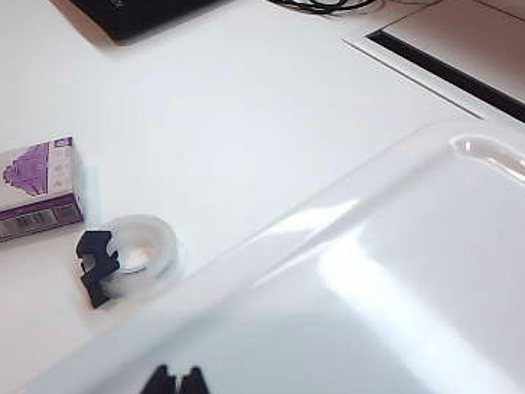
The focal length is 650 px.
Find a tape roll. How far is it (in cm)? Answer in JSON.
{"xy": [144, 246], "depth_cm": 33.9}
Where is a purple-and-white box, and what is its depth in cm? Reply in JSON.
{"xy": [18, 192], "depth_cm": 36.5}
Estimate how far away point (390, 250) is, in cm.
32.5
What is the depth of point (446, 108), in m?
0.403
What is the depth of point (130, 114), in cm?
45.4
